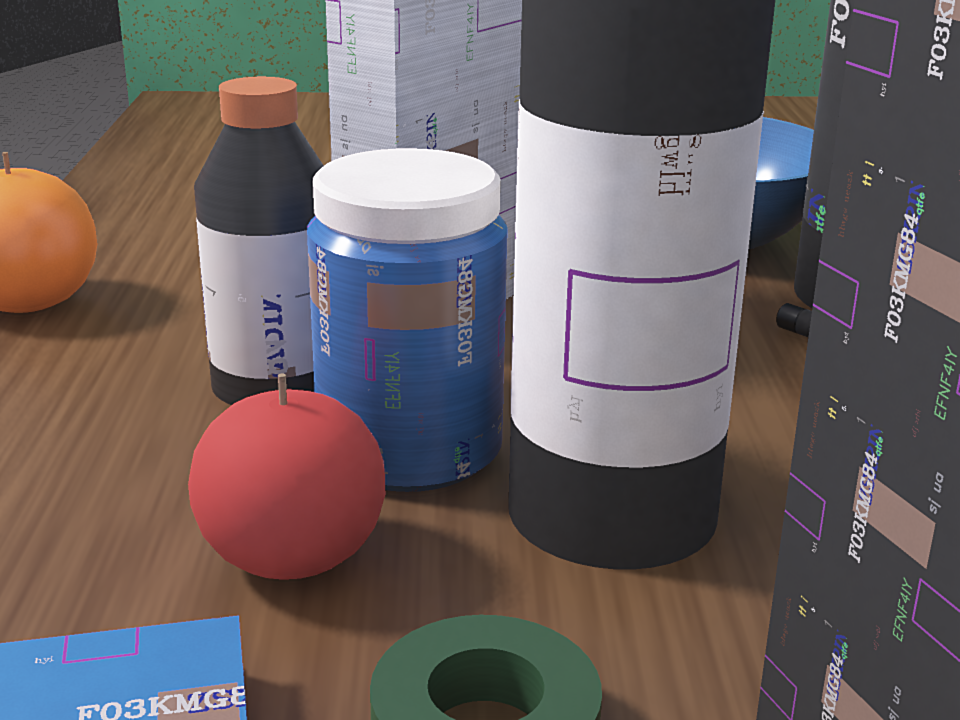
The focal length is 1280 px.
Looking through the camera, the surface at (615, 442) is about 16.2 inches away.
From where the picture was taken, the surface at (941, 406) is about 10.7 inches away.
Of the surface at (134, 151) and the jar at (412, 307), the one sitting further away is the surface at (134, 151).
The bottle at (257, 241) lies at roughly 19.7 inches from the camera.
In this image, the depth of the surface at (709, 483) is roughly 17.1 inches.
